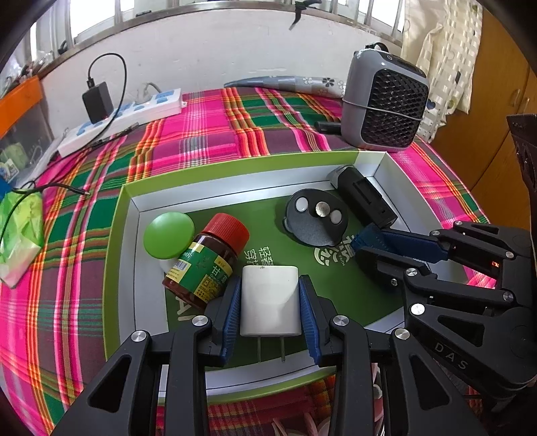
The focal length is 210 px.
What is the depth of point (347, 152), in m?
0.162
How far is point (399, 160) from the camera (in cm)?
23.3
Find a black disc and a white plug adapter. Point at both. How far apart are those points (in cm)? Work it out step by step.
Black disc: pixel (315, 218), depth ≈ 14.0 cm
White plug adapter: pixel (269, 302), depth ≈ 10.4 cm
Gap across the image ≈ 5.6 cm
Depth gap = 14.0 − 10.4 = 3.6 cm
Distance = √(gap across the image² + depth gap²) = √(5.6² + 3.6²) = 6.7 cm
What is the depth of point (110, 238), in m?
0.103
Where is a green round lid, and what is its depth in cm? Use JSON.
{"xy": [168, 235], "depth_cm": 11.0}
